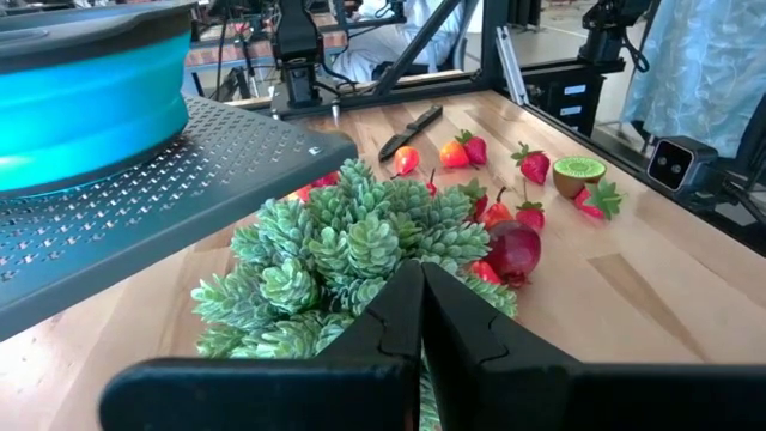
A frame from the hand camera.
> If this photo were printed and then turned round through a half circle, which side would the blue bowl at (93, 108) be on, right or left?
Right
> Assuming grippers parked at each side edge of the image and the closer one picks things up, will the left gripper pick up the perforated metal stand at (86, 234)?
Yes
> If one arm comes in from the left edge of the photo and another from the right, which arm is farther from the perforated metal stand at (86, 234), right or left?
Right
